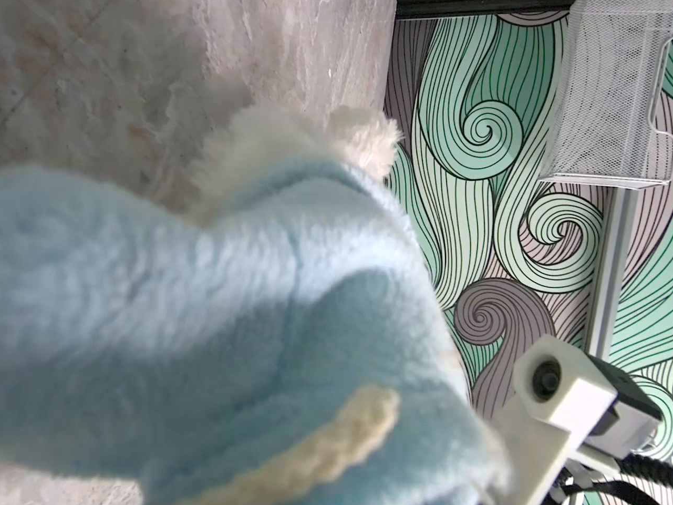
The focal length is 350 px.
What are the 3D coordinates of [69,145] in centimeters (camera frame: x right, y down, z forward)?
(-9.1, -3.4, 11.3)

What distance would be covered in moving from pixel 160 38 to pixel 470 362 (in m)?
0.72

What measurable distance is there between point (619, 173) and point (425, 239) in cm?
31.9

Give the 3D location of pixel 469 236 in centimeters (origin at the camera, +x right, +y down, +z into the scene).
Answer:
(25.4, -3.0, 70.9)

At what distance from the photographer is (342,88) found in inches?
15.95

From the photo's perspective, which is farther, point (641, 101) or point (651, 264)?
point (651, 264)

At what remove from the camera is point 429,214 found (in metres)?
0.72

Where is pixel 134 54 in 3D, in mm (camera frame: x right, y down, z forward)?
(-80, -73, 132)

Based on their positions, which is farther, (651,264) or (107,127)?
(651,264)

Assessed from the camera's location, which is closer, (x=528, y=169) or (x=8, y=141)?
(x=8, y=141)

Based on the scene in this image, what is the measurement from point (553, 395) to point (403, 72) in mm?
685

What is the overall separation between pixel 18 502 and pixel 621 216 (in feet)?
2.59

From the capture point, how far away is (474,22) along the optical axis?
2.266ft

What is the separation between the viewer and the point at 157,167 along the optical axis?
0.15 meters

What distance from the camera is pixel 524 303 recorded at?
69.2 centimetres

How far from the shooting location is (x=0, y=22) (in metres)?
0.09

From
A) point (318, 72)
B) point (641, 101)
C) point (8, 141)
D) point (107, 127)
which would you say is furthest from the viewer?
point (641, 101)

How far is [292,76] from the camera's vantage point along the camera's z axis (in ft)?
0.90

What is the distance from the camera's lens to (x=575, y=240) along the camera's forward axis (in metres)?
0.67

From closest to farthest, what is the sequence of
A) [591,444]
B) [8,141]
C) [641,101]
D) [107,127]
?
[8,141] → [107,127] → [591,444] → [641,101]

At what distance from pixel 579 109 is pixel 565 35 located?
0.16m

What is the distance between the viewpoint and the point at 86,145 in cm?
11.8

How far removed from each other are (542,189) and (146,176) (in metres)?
0.70
